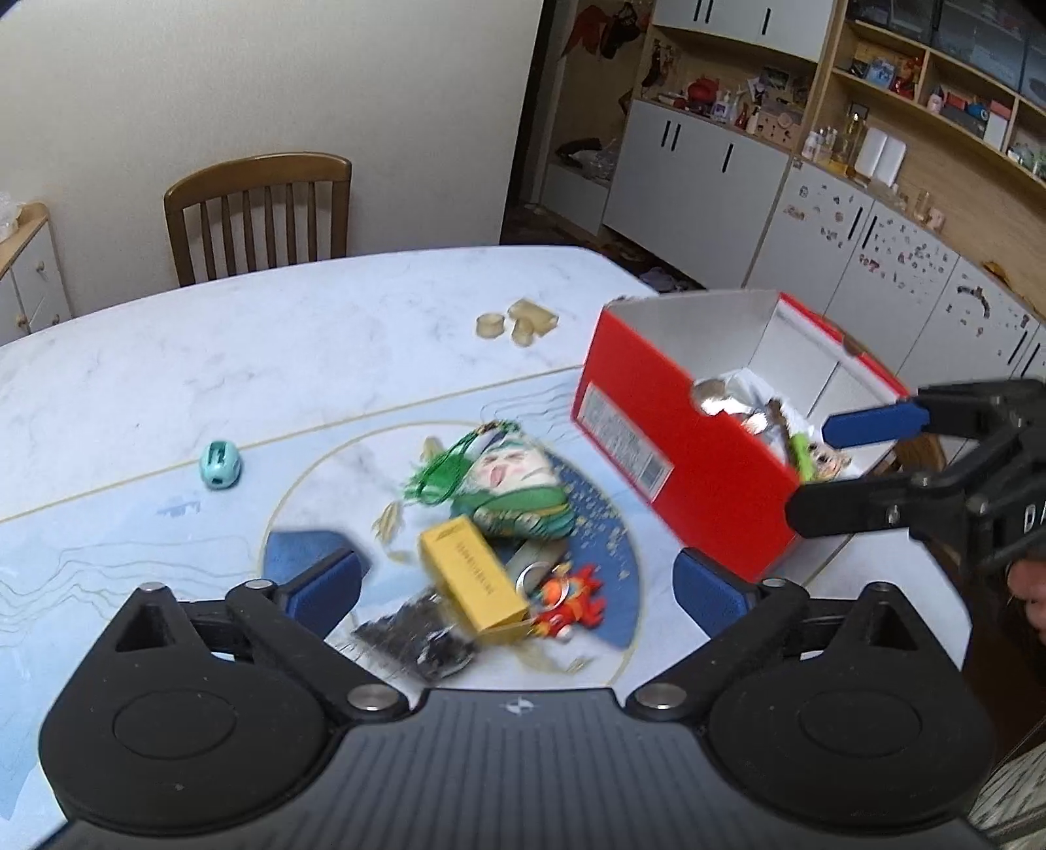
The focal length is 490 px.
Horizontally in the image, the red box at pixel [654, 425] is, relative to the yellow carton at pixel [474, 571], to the right.
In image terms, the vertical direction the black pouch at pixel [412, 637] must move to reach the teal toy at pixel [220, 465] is up.
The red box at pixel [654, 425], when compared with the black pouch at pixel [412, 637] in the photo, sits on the right.
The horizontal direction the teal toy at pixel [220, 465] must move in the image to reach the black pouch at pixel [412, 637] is right.
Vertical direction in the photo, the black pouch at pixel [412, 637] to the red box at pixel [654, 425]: up.
